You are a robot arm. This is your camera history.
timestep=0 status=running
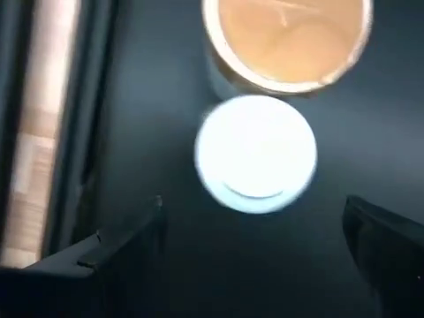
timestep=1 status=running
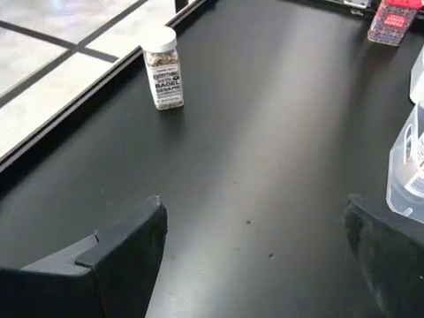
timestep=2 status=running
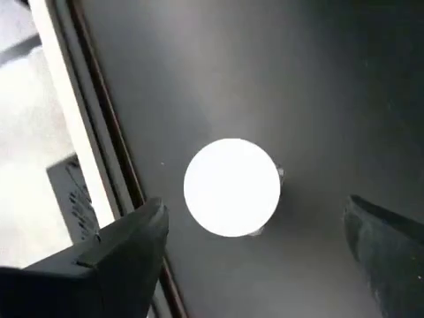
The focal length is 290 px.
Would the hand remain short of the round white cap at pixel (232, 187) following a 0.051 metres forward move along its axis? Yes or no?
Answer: No.
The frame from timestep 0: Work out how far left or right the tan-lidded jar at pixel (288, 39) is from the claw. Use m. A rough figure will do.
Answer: 0.01 right
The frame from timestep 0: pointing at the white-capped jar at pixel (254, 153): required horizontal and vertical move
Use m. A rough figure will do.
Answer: 0.00 left; 0.02 up
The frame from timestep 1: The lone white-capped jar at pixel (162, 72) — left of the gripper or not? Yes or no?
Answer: Yes.
